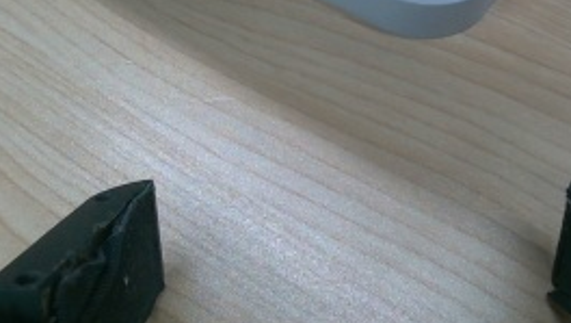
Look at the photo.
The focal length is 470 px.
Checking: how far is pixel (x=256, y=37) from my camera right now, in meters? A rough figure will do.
Its depth is about 0.13 meters.

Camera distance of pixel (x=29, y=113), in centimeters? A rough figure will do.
13 centimeters.

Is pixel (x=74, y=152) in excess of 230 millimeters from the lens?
nope

